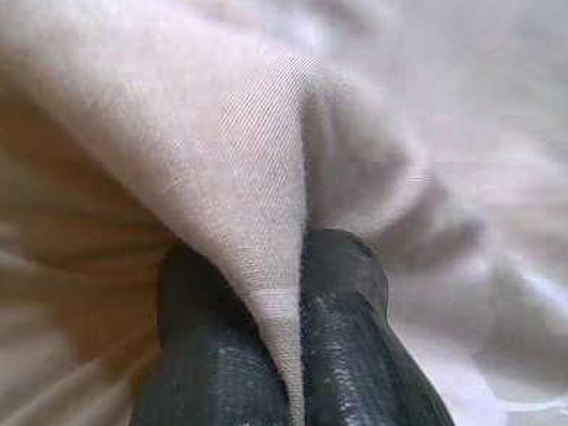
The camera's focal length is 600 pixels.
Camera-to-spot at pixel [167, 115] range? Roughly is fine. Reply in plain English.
It's roughly 70 mm from the lens.
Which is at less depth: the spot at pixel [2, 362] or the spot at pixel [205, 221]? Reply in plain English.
The spot at pixel [205, 221] is closest.
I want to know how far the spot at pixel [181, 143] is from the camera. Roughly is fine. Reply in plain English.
Somewhere near 68 mm.
